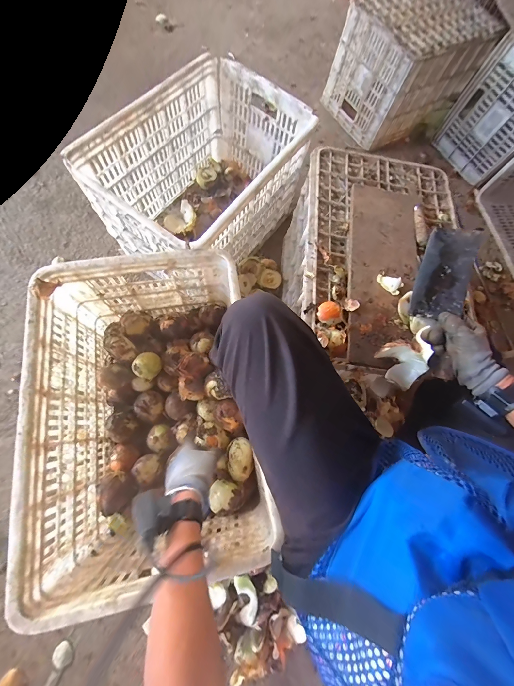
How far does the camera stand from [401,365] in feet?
1.361

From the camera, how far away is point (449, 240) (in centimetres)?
41.2

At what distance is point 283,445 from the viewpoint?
30.8 centimetres

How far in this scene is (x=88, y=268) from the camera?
45.0 centimetres

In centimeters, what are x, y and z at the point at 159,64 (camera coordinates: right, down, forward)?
(-39.2, -112.4, 103.2)

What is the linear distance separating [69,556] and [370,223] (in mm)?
782

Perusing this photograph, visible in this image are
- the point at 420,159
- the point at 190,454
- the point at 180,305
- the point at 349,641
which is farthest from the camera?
the point at 420,159

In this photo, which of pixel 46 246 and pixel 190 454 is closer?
pixel 190 454

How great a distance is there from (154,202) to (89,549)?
0.831 metres

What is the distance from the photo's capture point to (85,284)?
487 millimetres

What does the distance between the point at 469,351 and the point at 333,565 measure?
0.349m

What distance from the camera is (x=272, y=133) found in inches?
27.93

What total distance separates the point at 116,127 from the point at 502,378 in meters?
0.846

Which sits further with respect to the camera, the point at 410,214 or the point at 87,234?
the point at 87,234

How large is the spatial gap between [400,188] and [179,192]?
2.068ft

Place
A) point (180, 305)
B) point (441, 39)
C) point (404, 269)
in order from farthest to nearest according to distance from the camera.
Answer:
point (441, 39)
point (180, 305)
point (404, 269)

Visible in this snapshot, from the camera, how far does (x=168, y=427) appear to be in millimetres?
590

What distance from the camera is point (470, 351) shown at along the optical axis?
1.269 ft

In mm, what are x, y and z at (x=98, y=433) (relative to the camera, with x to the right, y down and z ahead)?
(-335, 190, 541)

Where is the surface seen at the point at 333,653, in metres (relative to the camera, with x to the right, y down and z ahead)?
(0.074, 0.300, 0.247)

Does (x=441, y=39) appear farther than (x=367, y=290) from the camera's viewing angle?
Yes

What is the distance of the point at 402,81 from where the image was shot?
833 millimetres

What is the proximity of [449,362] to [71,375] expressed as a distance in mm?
653
